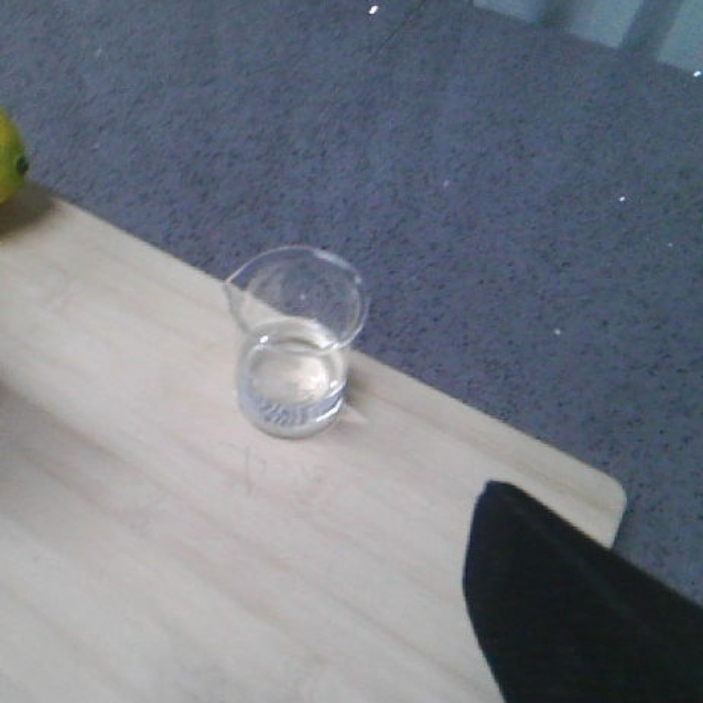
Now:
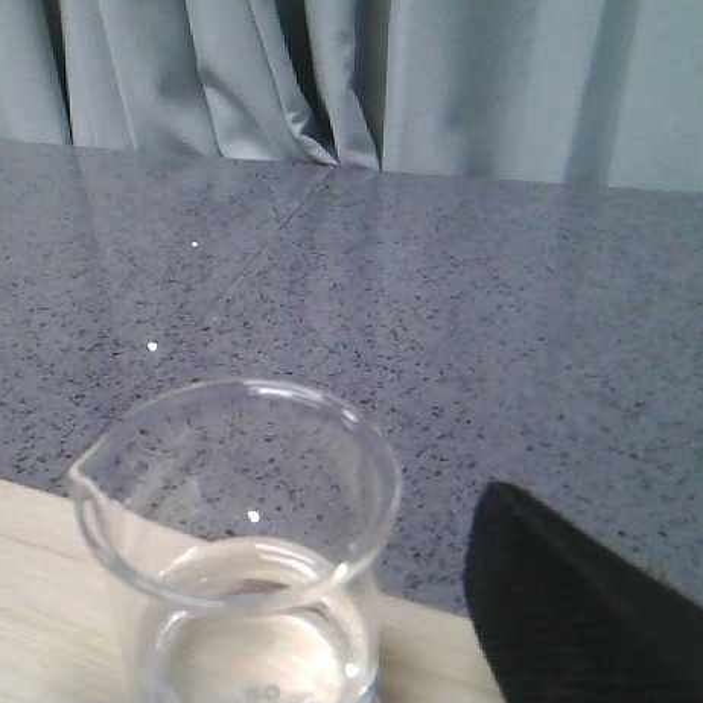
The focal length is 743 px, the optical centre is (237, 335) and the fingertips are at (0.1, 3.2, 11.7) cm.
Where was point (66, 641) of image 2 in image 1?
[198, 347]
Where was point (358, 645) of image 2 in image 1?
[339, 373]
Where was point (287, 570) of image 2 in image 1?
[314, 337]
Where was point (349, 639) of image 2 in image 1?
[335, 371]
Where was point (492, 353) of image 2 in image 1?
[486, 208]
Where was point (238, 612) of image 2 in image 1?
[287, 357]
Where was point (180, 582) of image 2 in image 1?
[264, 331]
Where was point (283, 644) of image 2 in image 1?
[305, 368]
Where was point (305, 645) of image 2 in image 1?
[314, 370]
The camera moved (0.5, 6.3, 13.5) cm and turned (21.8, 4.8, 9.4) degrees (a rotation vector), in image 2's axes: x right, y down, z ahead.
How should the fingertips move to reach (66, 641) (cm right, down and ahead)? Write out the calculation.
Same point in image 1: (198, 347)
Lens distortion: small
Corrected for the turn = (198, 347) rotated by (-21.8, -4.8, -9.4) degrees = (156, 659)
Disparity in x = 156 - 66 = 90 px
Pixels from centre = 156 - 237 = -81 px
Depth = (focal length · move right - pixels from centre · move ahead) / disparity = (743 · 0.5 - (-81) · 13.5) / 90 = (371.5 - (-1093.5)) / 90 = 1465 / 90 = 16.3 cm
Right of the camera = (x - centre x) · depth / focal length = (66 - 237) · 16.3 / 743 = -3.8 cm
Down from the camera = (y - centre y) · depth / focal length = (641 - 335) · 16.3 / 743 = 6.7 cm
Offset = (right, down, depth) - fingertips = (-3.8, 6.7, 16.3) - (0.1, 3.2, 11.7) = (-3.9, 3.5, 4.6) cm
Would closing now pinch that exact spot? no
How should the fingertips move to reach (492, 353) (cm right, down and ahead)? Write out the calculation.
Same point in image 1: (486, 208)
Lens distortion: small
Corrected for the turn = (486, 208) rotated by (-21.8, -4.8, -9.4) degrees = (418, 459)
Disparity in y = 459 - 353 = 106 px
Pixels from centre = 459 - 335 = 124 px
Depth = (focal length · move down - pixels from centre · move ahead) / disparity = (743 · 6.3 - 124 · 13.5) / 106 = (4680.9 - 1674) / 106 = 3006.9 / 106 = 28.4 cm
Right of the camera = (x - centre x) · depth / focal length = (492 - 237) · 28.4 / 743 = 9.7 cm
Down from the camera = (y - centre y) · depth / focal length = (353 - 335) · 28.4 / 743 = 0.7 cm
Offset = (right, down, depth) - fingertips = (9.7, 0.7, 28.4) - (0.1, 3.2, 11.7) = (9.6, -2.5, 16.7) cm
Would closing now pinch that exact spot? no
